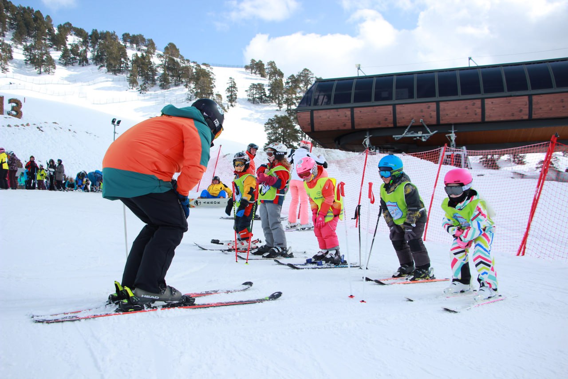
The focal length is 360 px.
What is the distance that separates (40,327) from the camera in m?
2.34

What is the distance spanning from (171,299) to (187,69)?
79938 millimetres

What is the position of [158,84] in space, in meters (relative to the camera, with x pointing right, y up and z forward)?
(-27.70, 23.23, 78.94)

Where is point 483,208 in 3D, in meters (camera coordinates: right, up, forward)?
(2.00, -0.19, 3.59)

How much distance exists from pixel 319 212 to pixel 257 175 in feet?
4.98

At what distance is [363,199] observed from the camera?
11555 mm

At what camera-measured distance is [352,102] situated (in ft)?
62.0

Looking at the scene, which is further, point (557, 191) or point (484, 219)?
point (557, 191)

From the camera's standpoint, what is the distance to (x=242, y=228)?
610 cm

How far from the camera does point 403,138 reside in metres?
19.3

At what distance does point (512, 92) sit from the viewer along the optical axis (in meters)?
17.0

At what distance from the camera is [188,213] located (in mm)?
3168

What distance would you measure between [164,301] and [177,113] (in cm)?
157

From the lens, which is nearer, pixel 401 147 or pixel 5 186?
pixel 5 186

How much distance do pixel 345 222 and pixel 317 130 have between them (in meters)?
16.1

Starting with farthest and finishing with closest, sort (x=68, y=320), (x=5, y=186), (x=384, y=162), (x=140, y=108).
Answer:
(x=140, y=108), (x=5, y=186), (x=384, y=162), (x=68, y=320)

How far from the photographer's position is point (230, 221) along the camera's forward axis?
10.6 metres

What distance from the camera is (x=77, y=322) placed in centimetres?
244

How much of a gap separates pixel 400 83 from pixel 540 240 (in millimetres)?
12172

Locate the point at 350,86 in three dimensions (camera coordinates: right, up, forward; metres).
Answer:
(3.58, 5.56, 19.30)

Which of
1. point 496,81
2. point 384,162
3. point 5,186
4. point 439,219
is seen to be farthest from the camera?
point 496,81

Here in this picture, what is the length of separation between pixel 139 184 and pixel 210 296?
1.23m

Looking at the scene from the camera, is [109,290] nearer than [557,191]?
Yes
